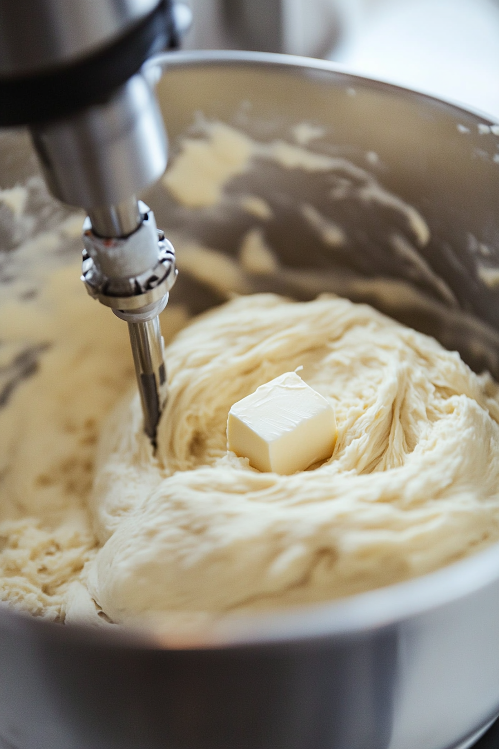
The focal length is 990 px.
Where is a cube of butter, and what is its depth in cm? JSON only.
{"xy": [282, 426], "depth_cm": 35.1}
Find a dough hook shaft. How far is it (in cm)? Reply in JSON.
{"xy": [148, 370], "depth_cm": 37.3}
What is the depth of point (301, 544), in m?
0.309
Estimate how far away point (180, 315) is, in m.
0.464
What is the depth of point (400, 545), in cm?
30.7
